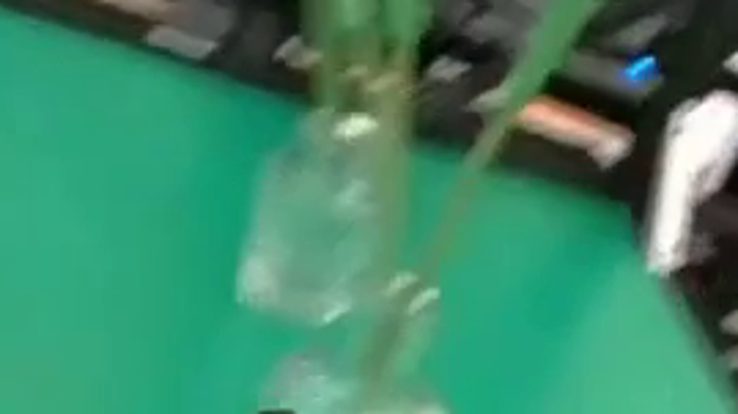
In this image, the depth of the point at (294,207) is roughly 46.2 centimetres.
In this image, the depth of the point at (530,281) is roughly 64.0 centimetres.
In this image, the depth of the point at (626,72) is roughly 106.6 centimetres.
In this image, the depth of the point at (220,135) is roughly 69.0 centimetres.
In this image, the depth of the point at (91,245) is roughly 50.0 centimetres.
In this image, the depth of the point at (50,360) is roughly 40.7 centimetres.
